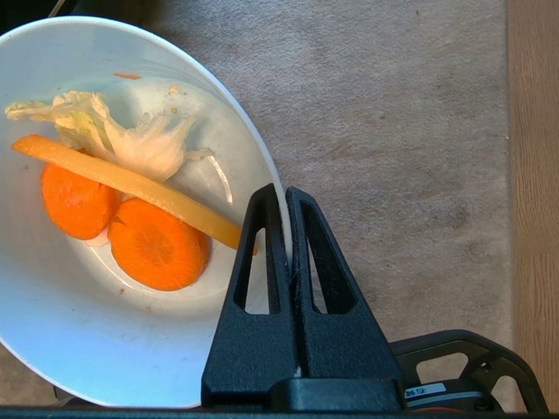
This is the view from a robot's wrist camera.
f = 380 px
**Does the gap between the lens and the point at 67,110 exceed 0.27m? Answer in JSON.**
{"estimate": false}

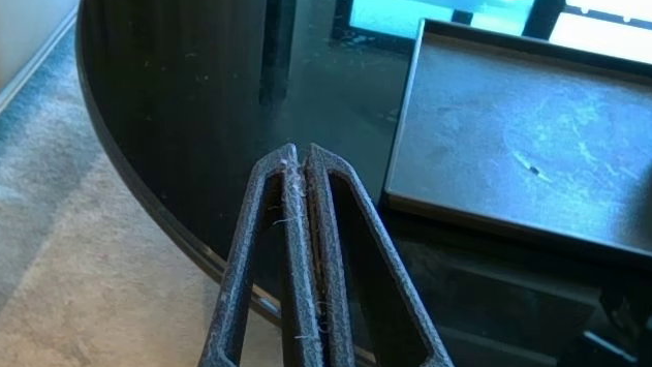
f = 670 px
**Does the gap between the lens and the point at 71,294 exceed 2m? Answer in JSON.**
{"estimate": false}

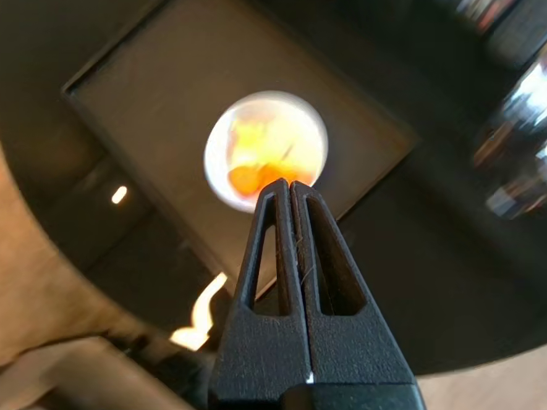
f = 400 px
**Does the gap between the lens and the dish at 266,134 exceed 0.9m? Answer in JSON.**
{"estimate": false}

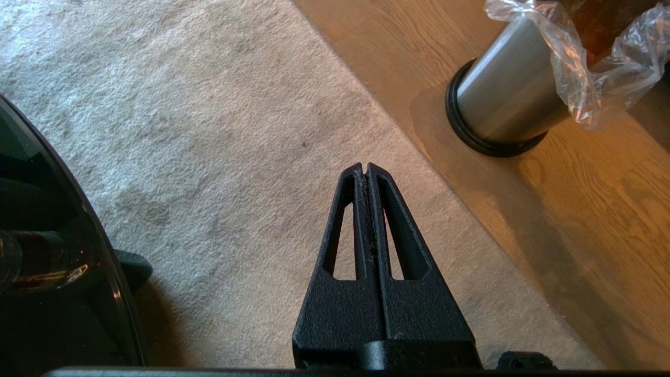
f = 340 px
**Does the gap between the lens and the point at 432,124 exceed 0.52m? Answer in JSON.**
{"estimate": true}

